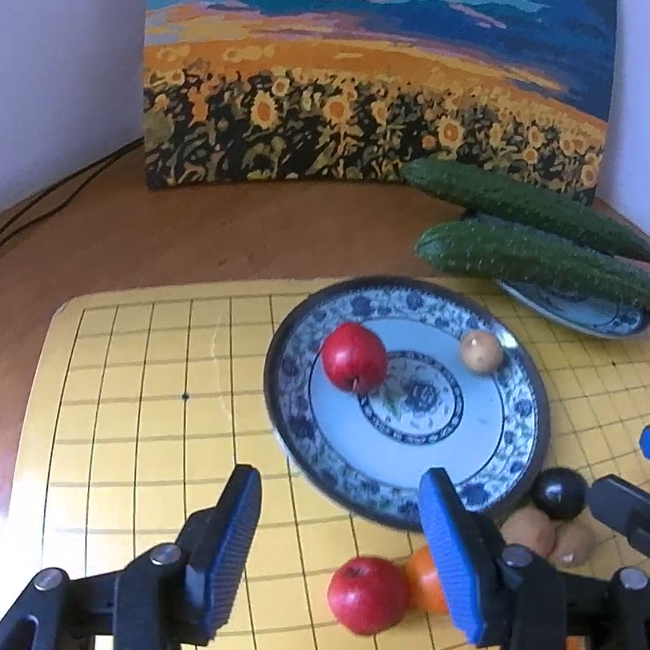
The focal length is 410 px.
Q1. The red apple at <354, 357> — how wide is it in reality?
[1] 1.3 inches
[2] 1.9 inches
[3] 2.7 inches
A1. 1

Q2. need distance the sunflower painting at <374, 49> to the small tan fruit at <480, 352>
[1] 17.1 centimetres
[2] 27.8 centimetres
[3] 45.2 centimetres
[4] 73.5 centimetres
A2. 2

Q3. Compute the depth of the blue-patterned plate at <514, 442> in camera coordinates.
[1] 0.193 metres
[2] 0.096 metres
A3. 1

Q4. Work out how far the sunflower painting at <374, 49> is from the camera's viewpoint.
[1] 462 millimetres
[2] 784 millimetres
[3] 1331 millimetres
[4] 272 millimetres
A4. 4

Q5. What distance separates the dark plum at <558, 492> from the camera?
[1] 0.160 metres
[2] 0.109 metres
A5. 1

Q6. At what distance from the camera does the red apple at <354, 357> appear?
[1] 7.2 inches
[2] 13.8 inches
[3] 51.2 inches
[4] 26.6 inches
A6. 1

